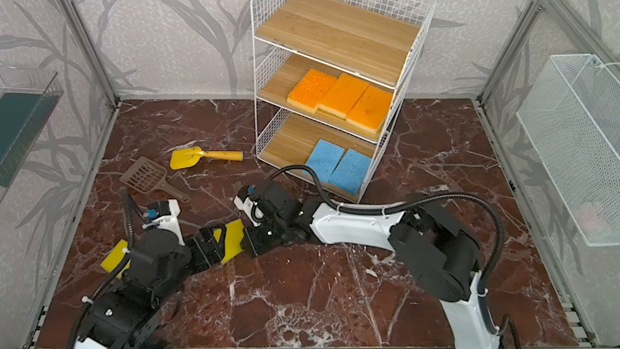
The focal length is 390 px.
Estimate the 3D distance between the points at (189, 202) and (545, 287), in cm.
84.4
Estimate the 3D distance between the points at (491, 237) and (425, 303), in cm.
24.8
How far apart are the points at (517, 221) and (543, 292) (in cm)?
17.4
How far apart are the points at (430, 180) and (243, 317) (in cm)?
59.3
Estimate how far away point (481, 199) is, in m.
0.516
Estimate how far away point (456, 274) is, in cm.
51.5
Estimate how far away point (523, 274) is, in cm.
88.4
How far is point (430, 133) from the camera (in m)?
1.155
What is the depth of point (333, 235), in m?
0.662
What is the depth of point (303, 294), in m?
0.861
